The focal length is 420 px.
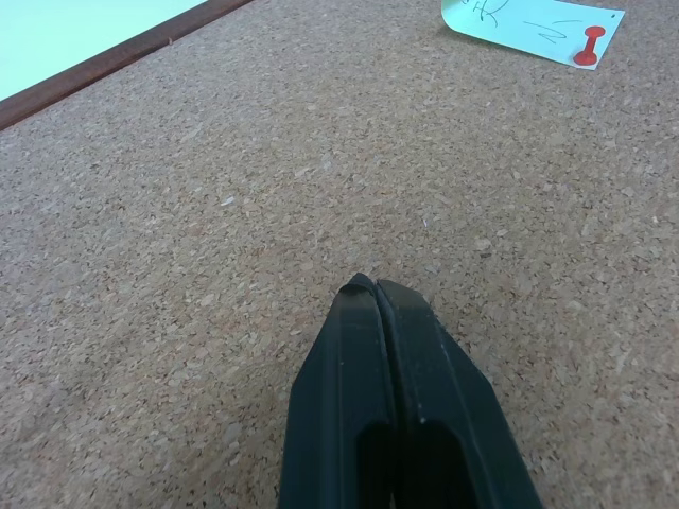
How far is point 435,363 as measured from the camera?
0.223 feet

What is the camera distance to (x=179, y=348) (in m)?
0.10

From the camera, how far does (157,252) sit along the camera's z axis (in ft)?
0.41

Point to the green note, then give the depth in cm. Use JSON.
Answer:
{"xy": [532, 23], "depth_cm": 18.5}

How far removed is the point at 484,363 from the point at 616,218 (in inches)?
2.42

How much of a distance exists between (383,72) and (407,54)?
17mm

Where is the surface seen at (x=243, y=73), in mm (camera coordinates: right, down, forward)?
(-42, -80, 181)

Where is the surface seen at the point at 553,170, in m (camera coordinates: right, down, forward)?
(0.068, -0.027, 0.130)

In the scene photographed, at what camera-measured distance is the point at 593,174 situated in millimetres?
128

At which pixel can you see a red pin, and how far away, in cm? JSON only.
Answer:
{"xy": [590, 45], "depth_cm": 17.1}

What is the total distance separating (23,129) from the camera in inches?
6.67

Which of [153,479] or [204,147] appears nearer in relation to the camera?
[153,479]

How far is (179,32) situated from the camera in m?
0.21

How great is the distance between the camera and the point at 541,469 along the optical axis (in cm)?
8.2

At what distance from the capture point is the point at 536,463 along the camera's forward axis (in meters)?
0.08

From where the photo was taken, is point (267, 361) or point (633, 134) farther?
point (633, 134)

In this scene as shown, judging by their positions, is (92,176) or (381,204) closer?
(381,204)

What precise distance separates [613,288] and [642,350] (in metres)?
0.02

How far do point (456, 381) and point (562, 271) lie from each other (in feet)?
0.20
